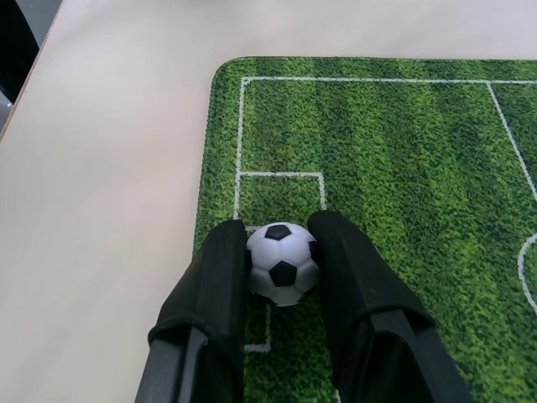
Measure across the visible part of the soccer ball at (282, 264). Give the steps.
True size ≈ 2.1 cm
Edge pixels: (280, 222), (285, 305)
Apparent size = √((285 − 280)² + (305 − 222)²) = 83 px
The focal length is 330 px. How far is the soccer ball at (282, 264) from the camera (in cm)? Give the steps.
Depth = focal length × true size / apparent size = 330 × 2.1 / 83 = 8.3 cm
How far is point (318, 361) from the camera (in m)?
0.089
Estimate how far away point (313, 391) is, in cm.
8.5
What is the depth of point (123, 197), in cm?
11.9
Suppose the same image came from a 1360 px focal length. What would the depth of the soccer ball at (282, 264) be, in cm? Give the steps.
Depth = focal length × true size / apparent size = 1360 × 2.1 / 83 = 34.4 cm
